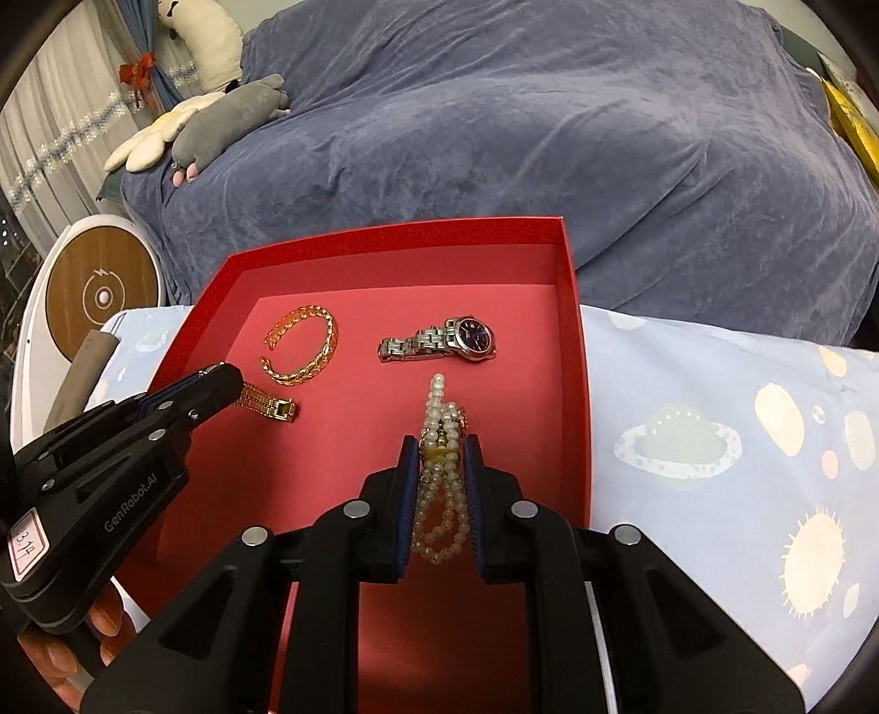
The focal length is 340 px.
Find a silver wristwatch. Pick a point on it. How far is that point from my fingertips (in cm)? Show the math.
Where the fingertips would meet: pixel (442, 449), depth ≈ 12.9 cm
Silver wristwatch: pixel (440, 341), depth ≈ 17.3 cm
Ahead = object depth - fingertip depth = 17.3 - 12.9 = 4.4 cm
Right of the fingertips ≈ -0.1 cm
Down from the fingertips ≈ -4.4 cm
Distance = √(ahead² + right² + down²) = √(4.4² + (-0.1)² + (-4.4)²) = 6.2 cm
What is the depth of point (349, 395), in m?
0.183
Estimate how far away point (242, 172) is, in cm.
61.1
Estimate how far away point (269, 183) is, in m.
0.605
